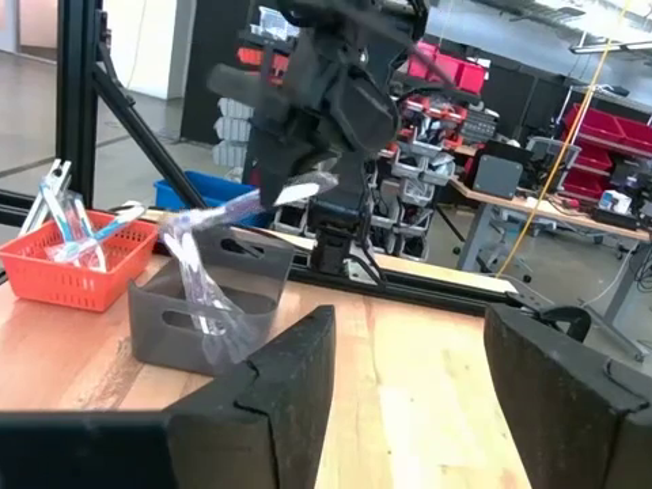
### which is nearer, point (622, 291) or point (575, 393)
Point (575, 393) is closer.

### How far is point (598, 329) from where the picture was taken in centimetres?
Roughly 283.8 cm from the viewpoint.

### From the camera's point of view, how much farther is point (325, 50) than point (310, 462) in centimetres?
Something like 27.8 cm.

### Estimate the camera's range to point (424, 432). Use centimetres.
The camera is 42.3 cm from point (424, 432).

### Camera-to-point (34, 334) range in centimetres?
It's about 44.5 cm away.

